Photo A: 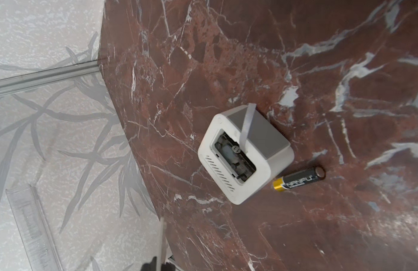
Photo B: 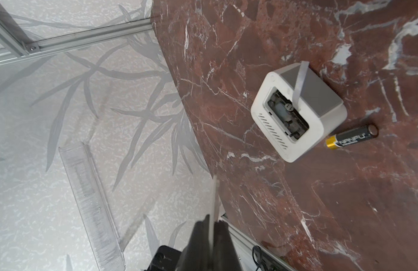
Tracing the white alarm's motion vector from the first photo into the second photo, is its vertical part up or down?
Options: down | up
up

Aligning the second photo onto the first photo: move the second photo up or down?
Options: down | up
down

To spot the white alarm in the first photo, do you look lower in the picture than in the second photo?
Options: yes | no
yes

